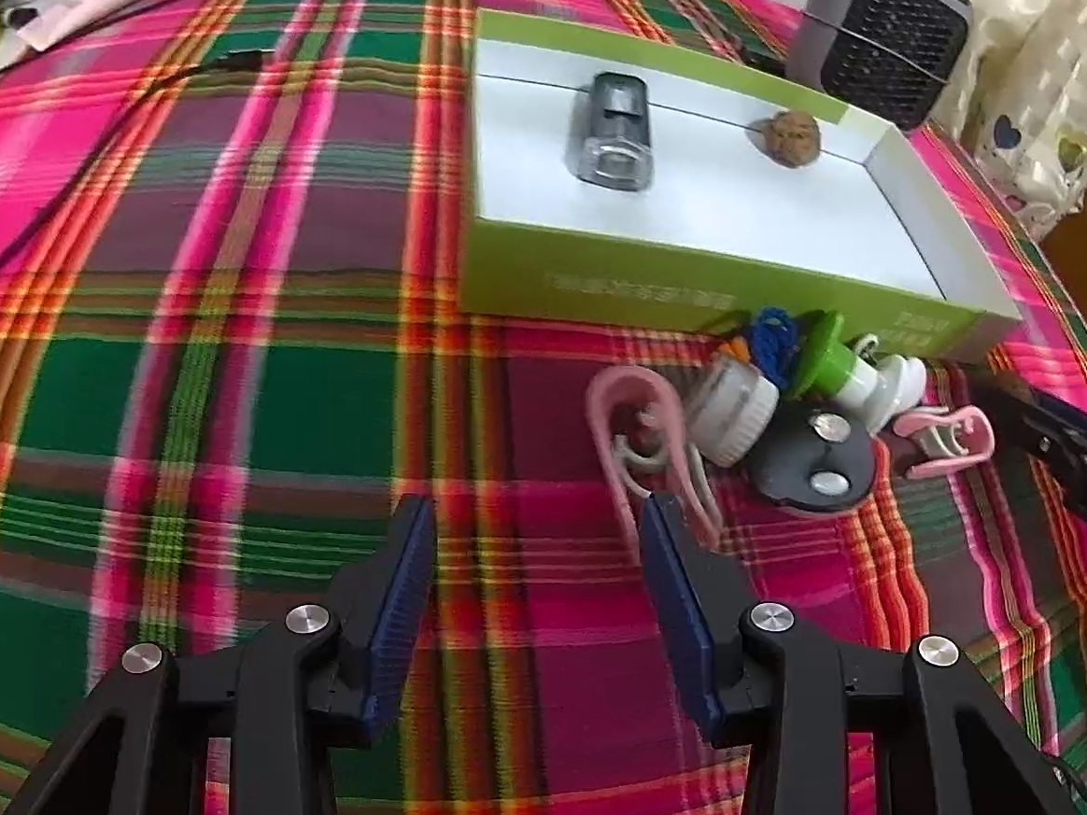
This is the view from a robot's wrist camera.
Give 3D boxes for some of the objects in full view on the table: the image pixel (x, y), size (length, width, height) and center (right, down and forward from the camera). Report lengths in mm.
white plastic cap: [729, 410], [22, 21, 26], [46, 5, 148] mm

